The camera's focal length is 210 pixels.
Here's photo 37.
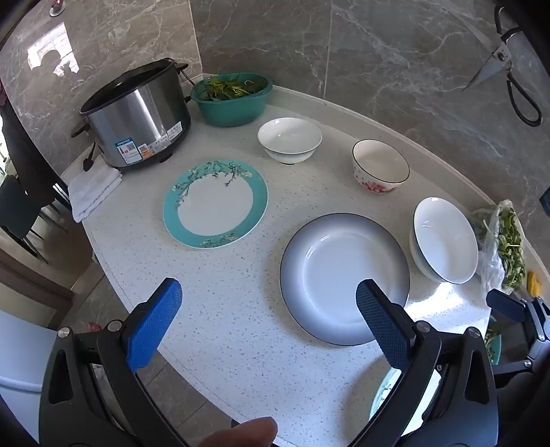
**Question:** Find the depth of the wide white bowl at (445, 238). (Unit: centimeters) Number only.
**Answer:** 33.7

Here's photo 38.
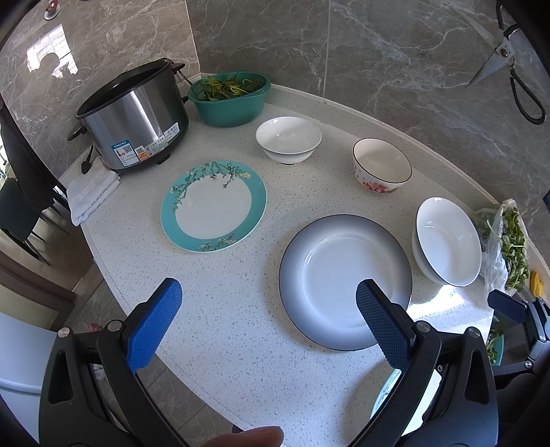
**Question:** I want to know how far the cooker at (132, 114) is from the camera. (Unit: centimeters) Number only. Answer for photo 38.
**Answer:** 32.9

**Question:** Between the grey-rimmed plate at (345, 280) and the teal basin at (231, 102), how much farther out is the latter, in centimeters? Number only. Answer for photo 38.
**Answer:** 13.0

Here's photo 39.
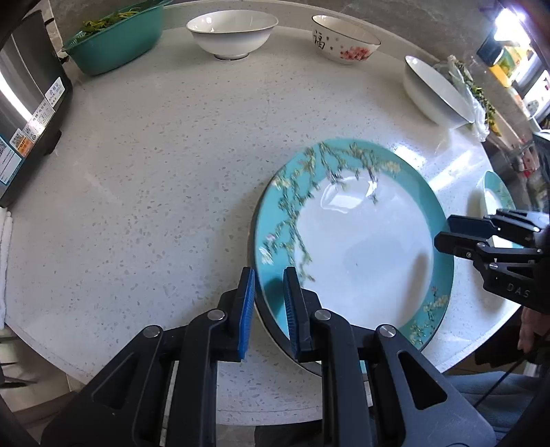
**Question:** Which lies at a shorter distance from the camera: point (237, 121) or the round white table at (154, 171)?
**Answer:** round white table at (154, 171)

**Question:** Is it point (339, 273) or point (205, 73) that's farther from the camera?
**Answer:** point (205, 73)

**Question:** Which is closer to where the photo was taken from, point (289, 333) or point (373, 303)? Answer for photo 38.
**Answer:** point (373, 303)

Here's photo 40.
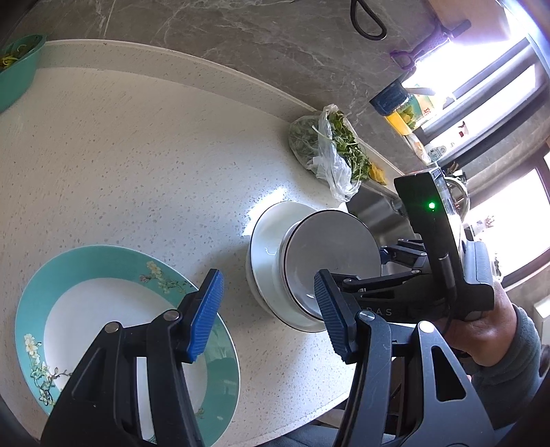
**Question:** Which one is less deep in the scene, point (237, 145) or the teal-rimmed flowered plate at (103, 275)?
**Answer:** teal-rimmed flowered plate at (103, 275)

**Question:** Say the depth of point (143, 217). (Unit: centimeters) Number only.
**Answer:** 21.6

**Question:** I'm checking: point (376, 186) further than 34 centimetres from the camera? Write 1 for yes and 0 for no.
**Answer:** 1

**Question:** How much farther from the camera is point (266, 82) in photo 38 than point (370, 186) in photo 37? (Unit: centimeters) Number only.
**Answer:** 10.1

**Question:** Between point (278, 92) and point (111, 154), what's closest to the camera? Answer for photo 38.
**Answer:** point (111, 154)

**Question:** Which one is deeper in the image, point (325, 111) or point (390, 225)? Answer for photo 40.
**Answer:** point (390, 225)

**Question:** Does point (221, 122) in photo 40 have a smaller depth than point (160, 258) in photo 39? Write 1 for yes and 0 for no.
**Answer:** 0

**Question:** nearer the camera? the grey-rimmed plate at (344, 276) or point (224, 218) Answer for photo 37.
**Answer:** grey-rimmed plate at (344, 276)

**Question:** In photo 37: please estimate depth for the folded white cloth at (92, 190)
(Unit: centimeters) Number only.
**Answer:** 43.1

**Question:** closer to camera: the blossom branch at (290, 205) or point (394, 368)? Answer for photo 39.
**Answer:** point (394, 368)

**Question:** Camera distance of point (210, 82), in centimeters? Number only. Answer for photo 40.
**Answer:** 35.0

